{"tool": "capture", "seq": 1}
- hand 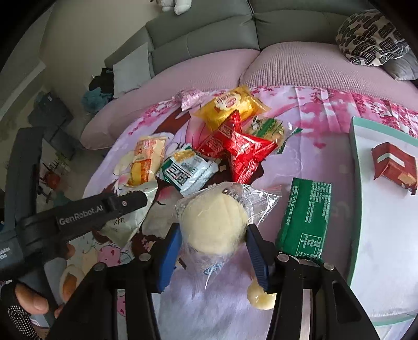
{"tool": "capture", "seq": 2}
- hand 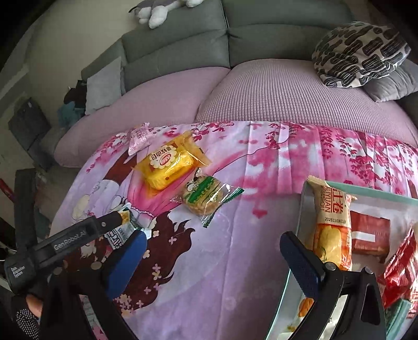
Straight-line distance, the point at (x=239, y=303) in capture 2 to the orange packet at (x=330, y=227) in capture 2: 0.11 m.
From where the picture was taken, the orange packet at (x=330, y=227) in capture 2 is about 0.11 m away.
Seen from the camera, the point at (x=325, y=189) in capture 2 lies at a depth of 0.13 m.
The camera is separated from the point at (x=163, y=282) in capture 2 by 0.16 m.
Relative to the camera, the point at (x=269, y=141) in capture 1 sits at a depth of 0.17 m.
